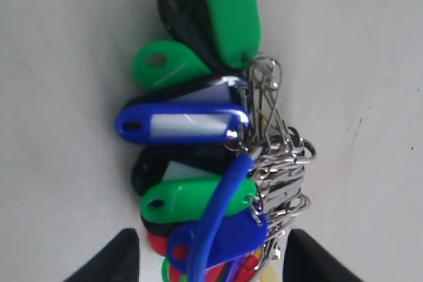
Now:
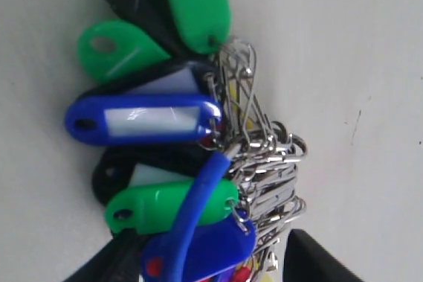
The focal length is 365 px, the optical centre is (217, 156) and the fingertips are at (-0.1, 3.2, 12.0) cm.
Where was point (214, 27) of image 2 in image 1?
[247, 46]
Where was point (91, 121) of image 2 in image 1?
[138, 124]
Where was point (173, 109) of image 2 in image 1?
[209, 115]
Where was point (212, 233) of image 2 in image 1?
[231, 223]
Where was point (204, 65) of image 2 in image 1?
[239, 79]
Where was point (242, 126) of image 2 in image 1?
[265, 131]
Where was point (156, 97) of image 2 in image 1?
[196, 105]
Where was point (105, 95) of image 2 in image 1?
[153, 102]
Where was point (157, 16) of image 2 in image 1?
[202, 36]
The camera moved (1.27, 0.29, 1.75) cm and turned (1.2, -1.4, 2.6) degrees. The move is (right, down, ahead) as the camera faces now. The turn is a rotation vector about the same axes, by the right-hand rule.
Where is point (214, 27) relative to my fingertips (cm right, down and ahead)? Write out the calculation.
Same point in image 1: (247, 46)
Lens distortion: small
With the camera's turn undone = (247, 46) rotated by (-1.2, 1.4, -2.6) degrees = (251, 53)
Parallax in x = 251 - 214 = 37 px
Pixels from centre = 251 - 217 = 34 px
Depth = (focal length * move right - pixels from centre * move ahead) / parallax = (365 * 1.27 - 34 * 1.75) / 37 = (463.55 - 59.5) / 37 = 404.05 / 37 = 10.9 cm
Right of the camera = (x - centre x) * depth / focal length = (214 - 217) * 10.9 / 365 = -0.1 cm
Down from the camera = (y - centre y) * depth / focal length = (27 - 156) * 10.9 / 365 = -3.9 cm
Offset = (right, down, depth) - fingertips = (-0.1, -3.9, 10.9) - (-0.1, 3.2, 12.0) = (0.0, -7.1, -1.1) cm
Between the fingers? no
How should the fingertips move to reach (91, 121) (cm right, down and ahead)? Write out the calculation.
Same point in image 1: (138, 124)
Lens distortion: small
With the camera's turn undone = (138, 124) rotated by (-1.2, 1.4, -2.6) degrees = (146, 135)
Parallax in x = 146 - 91 = 55 px
Pixels from centre = 146 - 217 = -71 px
Depth = (focal length * move right - pixels from centre * move ahead) / parallax = (365 * 1.27 - (-71) * 1.75) / 55 = (463.55 - (-124.25)) / 55 = 587.8 / 55 = 10.7 cm
Right of the camera = (x - centre x) * depth / focal length = (91 - 217) * 10.7 / 365 = -3.7 cm
Down from the camera = (y - centre y) * depth / focal length = (121 - 156) * 10.7 / 365 = -1.0 cm
Offset = (right, down, depth) - fingertips = (-3.7, -1.0, 10.7) - (-0.1, 3.2, 12.0) = (-3.6, -4.2, -1.3) cm
Between the fingers? no
